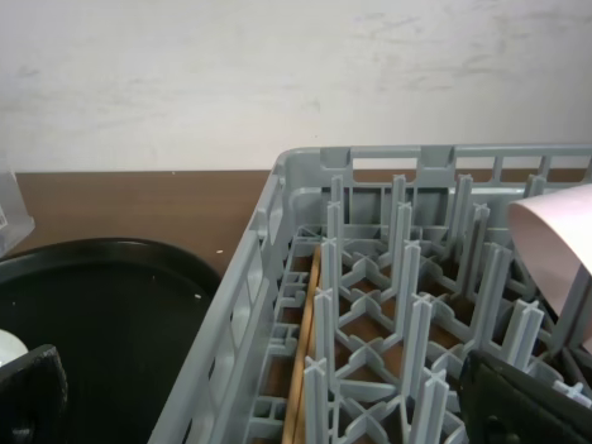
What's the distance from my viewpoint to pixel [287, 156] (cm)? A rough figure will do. 41
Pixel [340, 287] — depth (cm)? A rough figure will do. 36
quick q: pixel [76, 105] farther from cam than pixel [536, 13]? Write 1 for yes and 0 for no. 1
